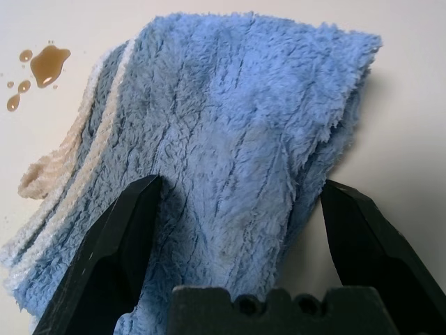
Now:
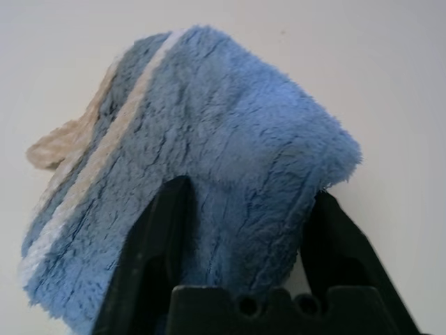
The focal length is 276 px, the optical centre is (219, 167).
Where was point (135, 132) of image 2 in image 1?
moved
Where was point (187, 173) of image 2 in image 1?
moved
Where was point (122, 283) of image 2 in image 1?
on the gripper
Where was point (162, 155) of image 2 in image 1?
moved
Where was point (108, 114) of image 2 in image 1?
moved
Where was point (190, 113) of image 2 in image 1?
moved
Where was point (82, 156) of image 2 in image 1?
moved
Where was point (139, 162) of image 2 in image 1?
moved
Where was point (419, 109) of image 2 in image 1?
out of view
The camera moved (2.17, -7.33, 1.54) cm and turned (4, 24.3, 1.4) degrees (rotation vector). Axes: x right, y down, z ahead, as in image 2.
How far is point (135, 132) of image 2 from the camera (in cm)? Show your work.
Match in image 1: it moved, so can't triangulate
Estimated depth ≈ 10.8 cm
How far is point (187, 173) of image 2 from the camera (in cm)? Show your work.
Match in image 1: it moved, so can't triangulate
Estimated depth ≈ 10.5 cm
